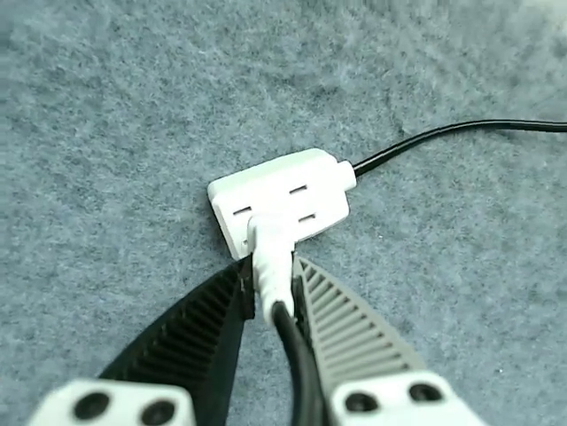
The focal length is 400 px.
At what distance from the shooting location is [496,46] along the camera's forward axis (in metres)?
0.171

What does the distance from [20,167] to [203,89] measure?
0.069m

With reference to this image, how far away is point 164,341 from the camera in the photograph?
3.60 inches

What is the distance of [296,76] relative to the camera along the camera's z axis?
15.2cm

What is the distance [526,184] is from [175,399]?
0.193 meters

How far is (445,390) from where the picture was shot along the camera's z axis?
0.075m

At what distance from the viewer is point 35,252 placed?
14.9cm

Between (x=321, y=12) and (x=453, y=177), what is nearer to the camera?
(x=321, y=12)

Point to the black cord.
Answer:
(297, 364)

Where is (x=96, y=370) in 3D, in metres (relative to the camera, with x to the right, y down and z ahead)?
(-0.080, 0.067, 0.171)

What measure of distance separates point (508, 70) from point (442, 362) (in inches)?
6.00

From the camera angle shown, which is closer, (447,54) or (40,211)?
(40,211)

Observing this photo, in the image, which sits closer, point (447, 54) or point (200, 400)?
point (200, 400)

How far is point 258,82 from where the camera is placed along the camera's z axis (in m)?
0.150

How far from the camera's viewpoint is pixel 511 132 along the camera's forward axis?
0.611ft

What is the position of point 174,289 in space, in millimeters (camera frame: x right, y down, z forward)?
(-46, 32, 168)

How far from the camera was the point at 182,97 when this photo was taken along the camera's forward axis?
5.71 inches

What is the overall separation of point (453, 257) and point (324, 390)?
0.144 meters
